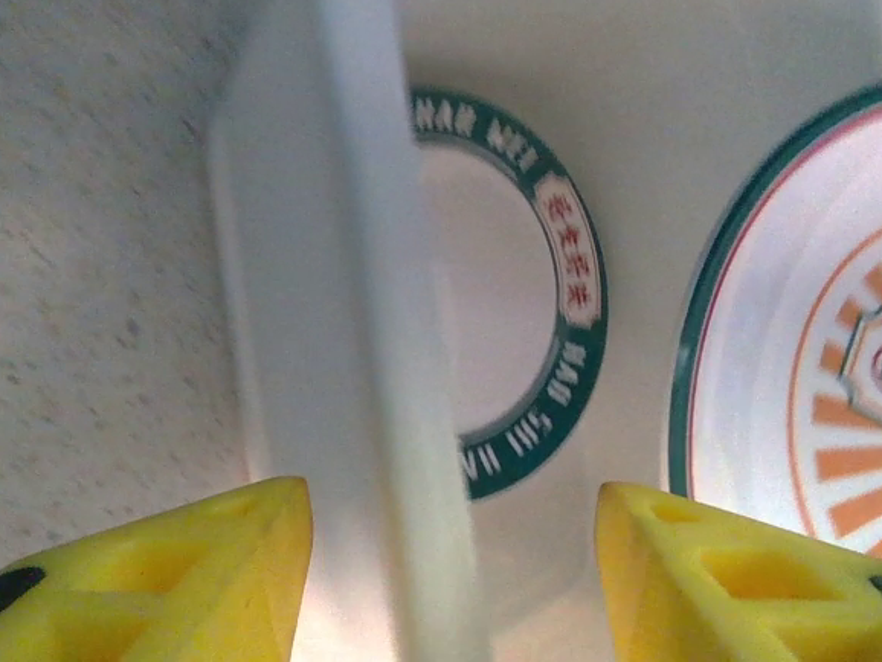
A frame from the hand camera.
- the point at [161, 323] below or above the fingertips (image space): above
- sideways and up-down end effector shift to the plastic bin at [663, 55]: 9.1 centimetres right; 4.9 centimetres up
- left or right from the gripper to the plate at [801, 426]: right
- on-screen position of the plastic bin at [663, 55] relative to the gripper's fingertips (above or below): above
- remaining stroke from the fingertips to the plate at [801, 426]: 3.7 centimetres
